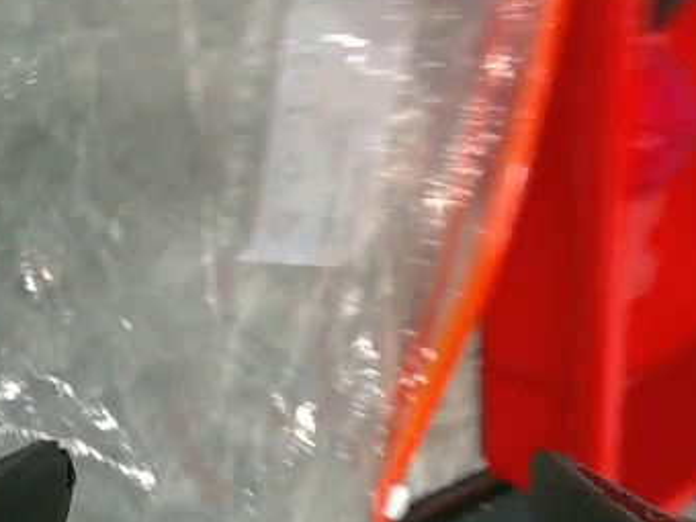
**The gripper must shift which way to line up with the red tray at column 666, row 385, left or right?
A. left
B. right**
B

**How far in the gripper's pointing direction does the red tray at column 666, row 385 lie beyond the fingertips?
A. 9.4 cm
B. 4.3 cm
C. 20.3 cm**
C

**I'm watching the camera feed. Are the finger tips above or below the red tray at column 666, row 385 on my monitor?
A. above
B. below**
B

